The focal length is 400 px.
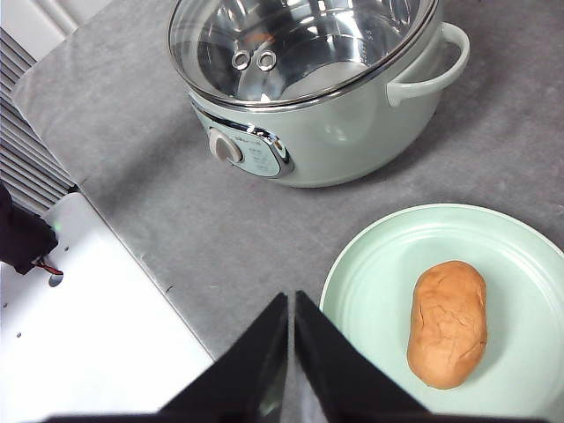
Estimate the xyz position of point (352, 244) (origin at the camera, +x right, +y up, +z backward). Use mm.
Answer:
(56, -30, -351)

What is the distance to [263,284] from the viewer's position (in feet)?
1.27

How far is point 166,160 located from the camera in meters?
0.51

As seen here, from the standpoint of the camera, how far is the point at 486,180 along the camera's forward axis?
14.65 inches

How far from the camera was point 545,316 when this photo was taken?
30.2 cm

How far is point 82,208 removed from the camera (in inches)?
19.99

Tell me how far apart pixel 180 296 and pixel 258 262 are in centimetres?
8.9

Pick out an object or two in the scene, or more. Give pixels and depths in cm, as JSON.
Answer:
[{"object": "worktop", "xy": [133, 132], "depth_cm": 54.9}, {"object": "green plate", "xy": [379, 282], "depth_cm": 34.9}, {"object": "potato", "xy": [448, 323], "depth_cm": 27.4}]

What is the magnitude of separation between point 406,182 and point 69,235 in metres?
0.40

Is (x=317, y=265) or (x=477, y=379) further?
(x=317, y=265)

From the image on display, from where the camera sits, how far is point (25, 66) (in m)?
1.35

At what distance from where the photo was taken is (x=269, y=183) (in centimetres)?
44.2

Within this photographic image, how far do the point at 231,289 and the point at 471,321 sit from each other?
219 mm

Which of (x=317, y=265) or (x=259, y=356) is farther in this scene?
(x=317, y=265)

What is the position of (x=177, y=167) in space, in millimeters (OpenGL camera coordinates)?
(-139, 53, -494)

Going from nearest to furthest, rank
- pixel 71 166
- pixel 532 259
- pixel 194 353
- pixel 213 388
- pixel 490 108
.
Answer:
pixel 213 388
pixel 532 259
pixel 194 353
pixel 490 108
pixel 71 166

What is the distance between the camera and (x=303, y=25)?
17.71 inches

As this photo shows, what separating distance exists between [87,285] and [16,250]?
0.303 feet
